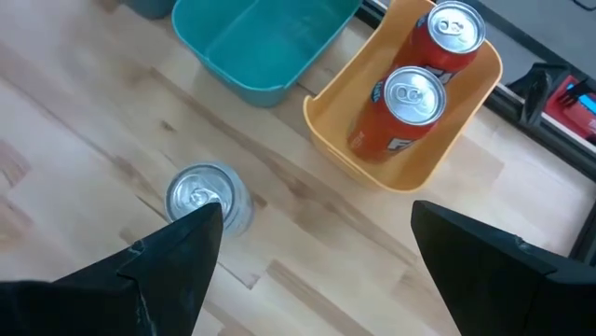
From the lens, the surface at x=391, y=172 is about 14in away.
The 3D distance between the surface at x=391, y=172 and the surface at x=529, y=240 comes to 7in.
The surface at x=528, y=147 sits 15in from the camera.
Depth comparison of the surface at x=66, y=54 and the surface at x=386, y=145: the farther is the surface at x=66, y=54.
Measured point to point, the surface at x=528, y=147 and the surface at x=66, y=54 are 24in apart.
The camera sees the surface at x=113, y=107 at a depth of 14in.
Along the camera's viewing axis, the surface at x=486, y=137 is 15in out.
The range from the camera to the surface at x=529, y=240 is 14in.
